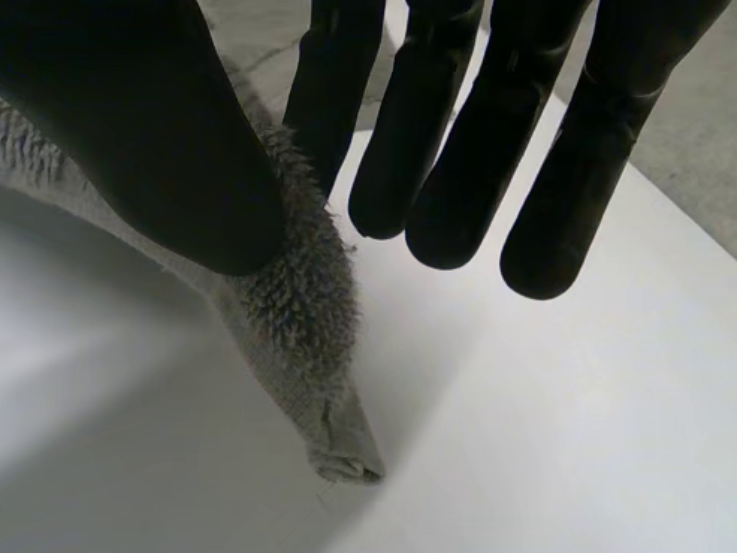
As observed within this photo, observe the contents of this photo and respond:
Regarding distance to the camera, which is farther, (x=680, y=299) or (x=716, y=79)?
(x=716, y=79)

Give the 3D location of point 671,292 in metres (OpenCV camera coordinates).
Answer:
(0.220, 0.011, 0.429)

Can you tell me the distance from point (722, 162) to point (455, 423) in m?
0.499

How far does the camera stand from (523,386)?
0.264 meters

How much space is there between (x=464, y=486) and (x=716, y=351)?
0.278 metres

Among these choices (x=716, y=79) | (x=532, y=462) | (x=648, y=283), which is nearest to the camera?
(x=532, y=462)

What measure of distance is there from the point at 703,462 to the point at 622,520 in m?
0.090

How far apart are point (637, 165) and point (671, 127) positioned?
48 millimetres

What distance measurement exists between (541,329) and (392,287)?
89 millimetres

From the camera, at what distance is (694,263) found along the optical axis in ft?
1.681

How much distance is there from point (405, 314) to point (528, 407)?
0.222ft

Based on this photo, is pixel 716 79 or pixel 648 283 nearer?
pixel 648 283

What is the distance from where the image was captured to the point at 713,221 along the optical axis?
60.2cm

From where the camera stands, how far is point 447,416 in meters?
0.229

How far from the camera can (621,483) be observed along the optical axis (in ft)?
0.847

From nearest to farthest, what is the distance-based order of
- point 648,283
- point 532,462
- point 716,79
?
point 532,462 → point 648,283 → point 716,79

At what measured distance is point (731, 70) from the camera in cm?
55.0

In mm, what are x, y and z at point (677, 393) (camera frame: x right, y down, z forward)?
(174, 66, 332)

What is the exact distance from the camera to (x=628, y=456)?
27.3 centimetres

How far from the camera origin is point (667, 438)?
0.298m

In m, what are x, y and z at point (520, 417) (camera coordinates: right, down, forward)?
(0.064, 0.060, 0.250)

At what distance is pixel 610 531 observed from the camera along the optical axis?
237 mm
